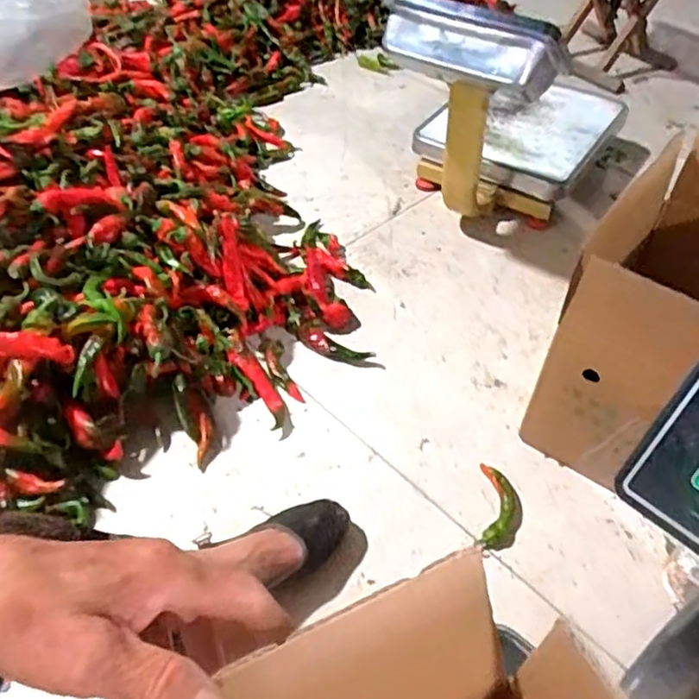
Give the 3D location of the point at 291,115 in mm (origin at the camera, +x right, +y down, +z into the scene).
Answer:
(-132, -529, 1439)

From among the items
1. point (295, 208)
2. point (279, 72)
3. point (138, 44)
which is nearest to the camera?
point (295, 208)

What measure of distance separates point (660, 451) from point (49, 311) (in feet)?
2.190

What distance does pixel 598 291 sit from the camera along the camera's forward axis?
59.5cm

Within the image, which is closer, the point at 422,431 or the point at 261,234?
the point at 422,431

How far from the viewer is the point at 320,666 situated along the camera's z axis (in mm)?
287

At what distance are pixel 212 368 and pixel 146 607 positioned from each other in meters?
0.583

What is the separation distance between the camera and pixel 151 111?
1.112 meters

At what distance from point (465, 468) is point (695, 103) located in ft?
3.549

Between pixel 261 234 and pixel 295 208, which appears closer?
pixel 261 234

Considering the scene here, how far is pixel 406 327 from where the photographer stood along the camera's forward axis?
3.050 feet

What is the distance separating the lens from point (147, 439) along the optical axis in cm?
79.5

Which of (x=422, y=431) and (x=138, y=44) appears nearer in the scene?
(x=422, y=431)

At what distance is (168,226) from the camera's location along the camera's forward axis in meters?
0.870

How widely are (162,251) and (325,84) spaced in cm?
83.1

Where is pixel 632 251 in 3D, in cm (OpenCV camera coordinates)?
(36.3, -12.6, 81.9)

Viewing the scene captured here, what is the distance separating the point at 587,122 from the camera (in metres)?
1.135

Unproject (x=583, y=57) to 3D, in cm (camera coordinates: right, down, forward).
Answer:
(59.7, -74.4, 162.3)

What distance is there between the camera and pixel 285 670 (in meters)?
0.281

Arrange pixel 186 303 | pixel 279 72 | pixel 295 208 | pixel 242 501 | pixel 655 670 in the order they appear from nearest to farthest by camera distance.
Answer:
pixel 655 670 → pixel 242 501 → pixel 186 303 → pixel 295 208 → pixel 279 72

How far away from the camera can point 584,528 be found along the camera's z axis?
2.356 feet

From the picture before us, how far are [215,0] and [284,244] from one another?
919 mm

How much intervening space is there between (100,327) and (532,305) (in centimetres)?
60.7
